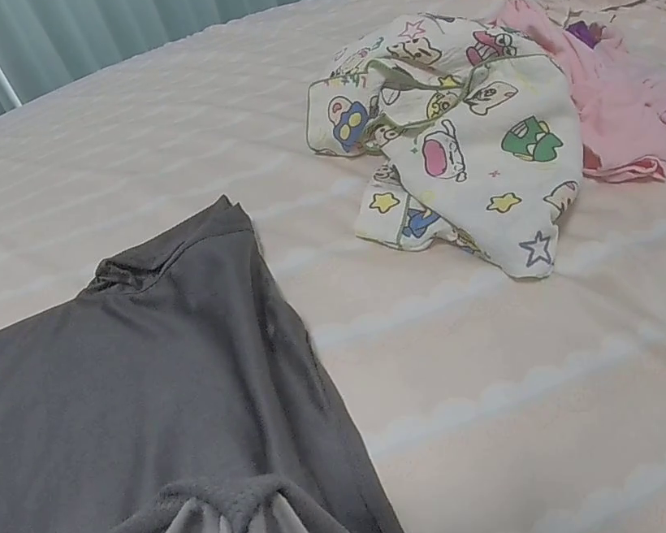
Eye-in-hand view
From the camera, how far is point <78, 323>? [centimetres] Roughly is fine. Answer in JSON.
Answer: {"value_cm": 31}
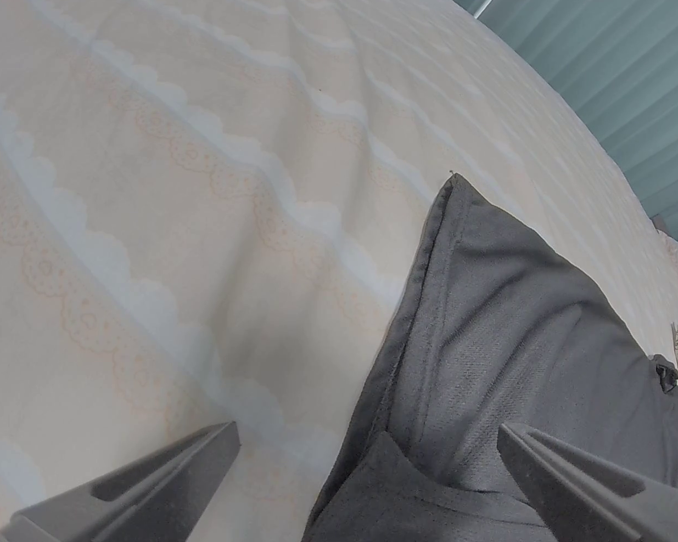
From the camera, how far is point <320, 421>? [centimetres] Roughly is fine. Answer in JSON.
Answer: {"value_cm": 10}
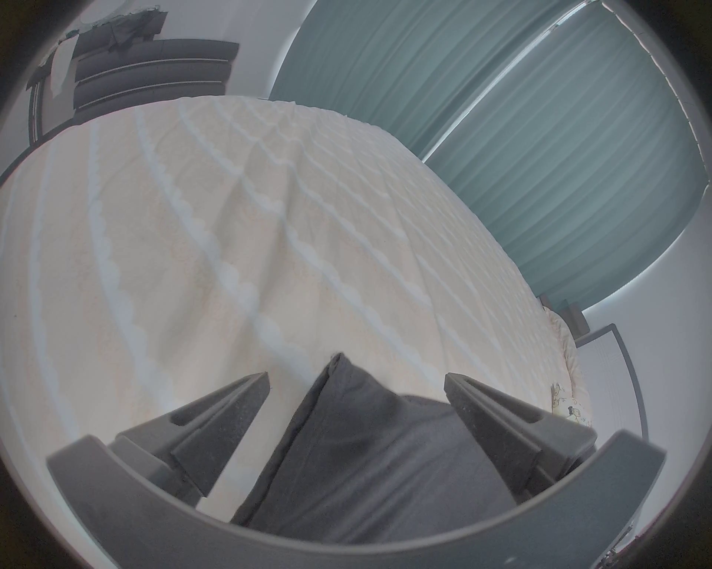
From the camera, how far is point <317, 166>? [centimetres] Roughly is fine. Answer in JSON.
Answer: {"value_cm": 28}
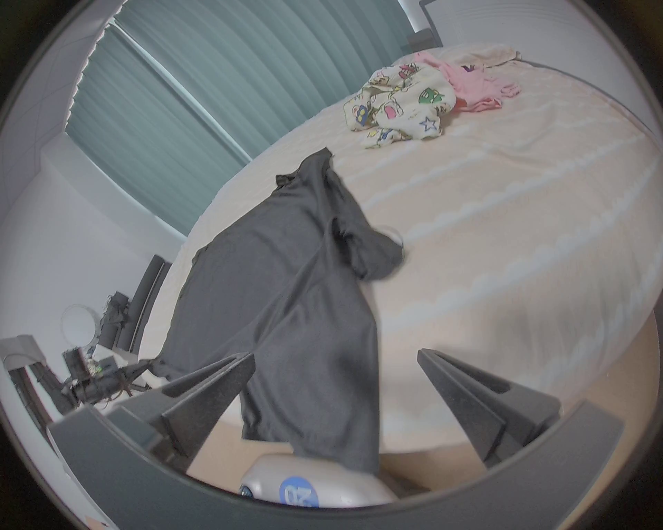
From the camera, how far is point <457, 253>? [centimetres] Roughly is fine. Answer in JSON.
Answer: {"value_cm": 13}
